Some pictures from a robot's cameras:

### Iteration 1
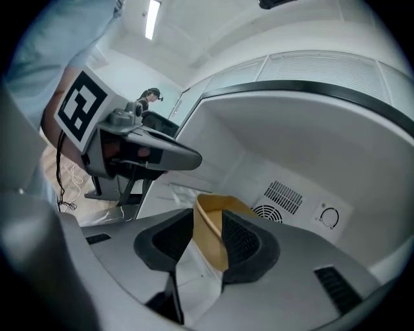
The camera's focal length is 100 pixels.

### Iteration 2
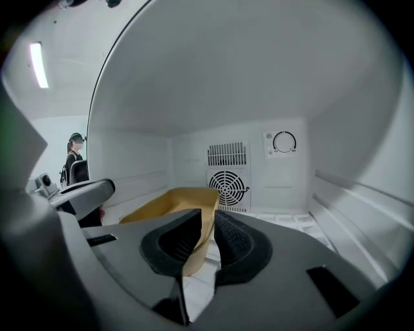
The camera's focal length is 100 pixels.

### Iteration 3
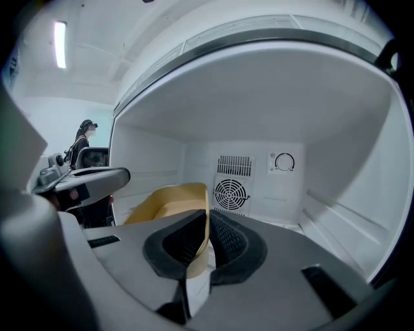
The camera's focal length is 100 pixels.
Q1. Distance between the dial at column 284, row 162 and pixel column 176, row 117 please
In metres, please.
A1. 0.235

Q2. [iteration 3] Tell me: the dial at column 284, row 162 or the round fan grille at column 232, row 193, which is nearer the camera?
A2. dial

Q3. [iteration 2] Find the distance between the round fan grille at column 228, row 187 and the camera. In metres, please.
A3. 0.218

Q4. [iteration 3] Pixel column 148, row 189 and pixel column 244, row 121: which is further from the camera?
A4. pixel column 148, row 189

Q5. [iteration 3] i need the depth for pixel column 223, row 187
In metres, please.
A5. 0.259

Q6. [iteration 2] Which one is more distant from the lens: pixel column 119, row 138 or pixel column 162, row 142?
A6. pixel column 162, row 142

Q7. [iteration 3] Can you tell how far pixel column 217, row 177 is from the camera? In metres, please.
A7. 0.269

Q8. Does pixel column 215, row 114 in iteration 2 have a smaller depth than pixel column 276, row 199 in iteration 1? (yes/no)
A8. yes

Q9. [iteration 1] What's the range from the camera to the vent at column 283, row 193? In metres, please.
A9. 0.198

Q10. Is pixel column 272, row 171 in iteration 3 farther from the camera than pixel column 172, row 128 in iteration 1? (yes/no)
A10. no

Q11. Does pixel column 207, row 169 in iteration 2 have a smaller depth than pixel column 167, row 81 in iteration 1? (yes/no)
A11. yes

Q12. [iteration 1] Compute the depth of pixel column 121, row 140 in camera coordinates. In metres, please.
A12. 0.093

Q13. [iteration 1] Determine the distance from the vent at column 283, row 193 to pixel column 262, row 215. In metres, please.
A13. 0.077

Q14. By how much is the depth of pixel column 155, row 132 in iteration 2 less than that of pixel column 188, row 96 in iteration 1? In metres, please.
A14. 2.015

